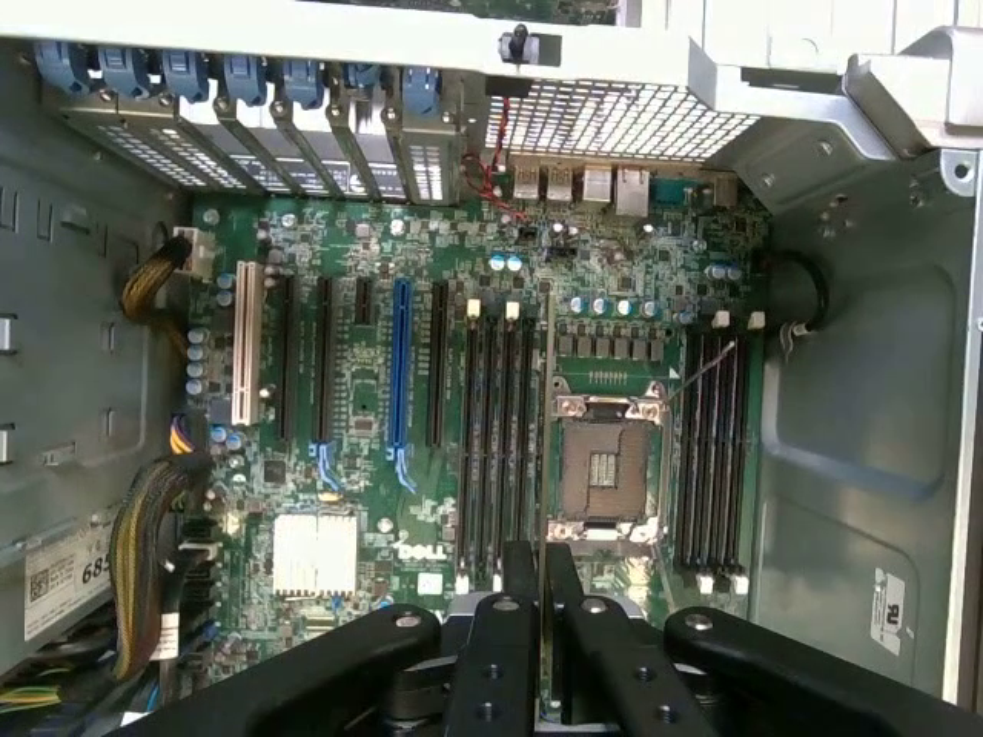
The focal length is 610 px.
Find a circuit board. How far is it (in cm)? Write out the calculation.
Pixel: (561, 298)
Endpoints: (210, 437), (683, 425)
Size in pixels = √((683 - 210)² + (437 - 425)²) = 473 px
Physical size ≈ 26.0 cm
Depth = focal length × physical size / size in pixels = 610 × 26.0 / 473 = 33.5 cm
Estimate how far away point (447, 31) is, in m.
0.18
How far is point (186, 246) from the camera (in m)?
0.28
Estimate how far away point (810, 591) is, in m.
0.29
